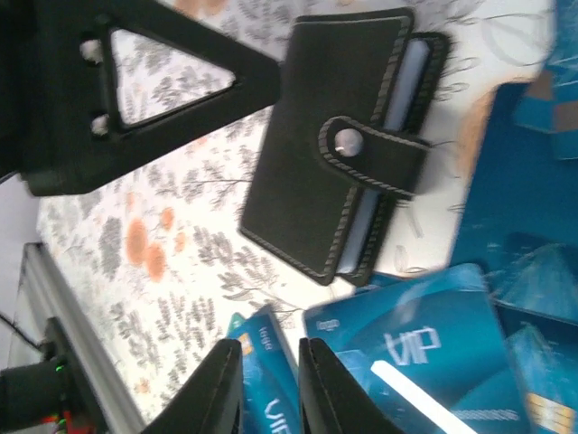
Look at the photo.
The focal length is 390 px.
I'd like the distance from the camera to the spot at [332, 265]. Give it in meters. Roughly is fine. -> ~0.15 m
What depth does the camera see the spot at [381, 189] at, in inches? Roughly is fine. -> ~5 in
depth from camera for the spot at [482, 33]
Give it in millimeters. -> ~140 mm
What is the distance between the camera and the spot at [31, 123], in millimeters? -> ~105 mm
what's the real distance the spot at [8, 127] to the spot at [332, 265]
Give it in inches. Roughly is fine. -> ~4 in
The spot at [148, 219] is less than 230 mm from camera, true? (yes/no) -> no
